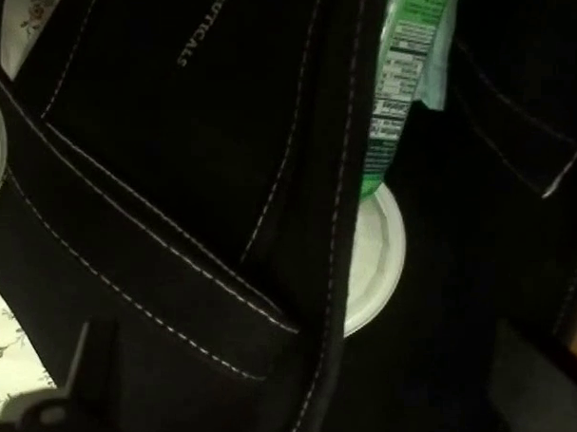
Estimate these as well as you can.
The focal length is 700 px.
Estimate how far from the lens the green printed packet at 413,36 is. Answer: Roughly 0.395 m from the viewpoint.
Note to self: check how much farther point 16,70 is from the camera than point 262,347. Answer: 0.206 m farther.
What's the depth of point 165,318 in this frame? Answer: I'd estimate 0.264 m.
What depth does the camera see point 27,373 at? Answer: Looks like 0.535 m.
